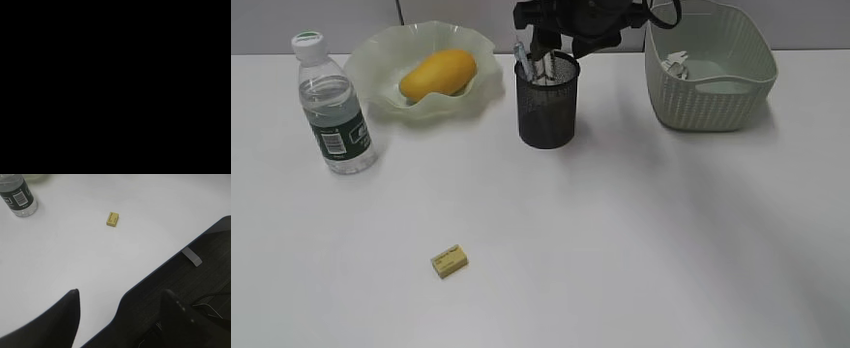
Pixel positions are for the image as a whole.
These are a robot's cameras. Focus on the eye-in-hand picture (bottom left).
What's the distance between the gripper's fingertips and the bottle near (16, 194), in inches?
13.2 in
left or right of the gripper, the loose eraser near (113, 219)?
left
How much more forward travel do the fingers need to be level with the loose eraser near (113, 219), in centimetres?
30.2 cm
